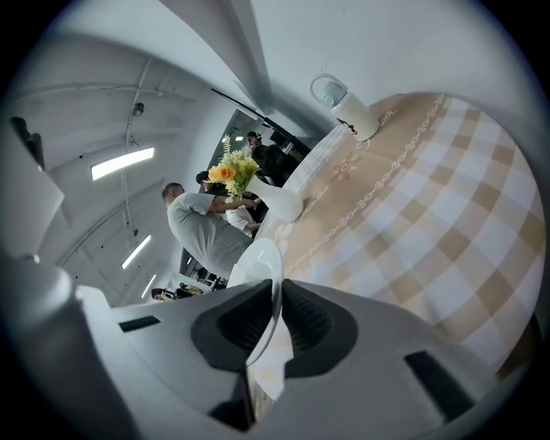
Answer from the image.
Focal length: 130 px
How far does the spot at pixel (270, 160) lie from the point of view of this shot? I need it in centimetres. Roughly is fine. 153
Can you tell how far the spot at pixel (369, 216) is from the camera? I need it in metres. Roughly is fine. 0.19
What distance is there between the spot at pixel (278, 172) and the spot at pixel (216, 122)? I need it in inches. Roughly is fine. 90
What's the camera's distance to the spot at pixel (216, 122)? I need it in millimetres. 2421
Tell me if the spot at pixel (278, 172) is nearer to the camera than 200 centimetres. Yes.
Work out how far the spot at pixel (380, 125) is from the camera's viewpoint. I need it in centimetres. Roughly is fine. 25
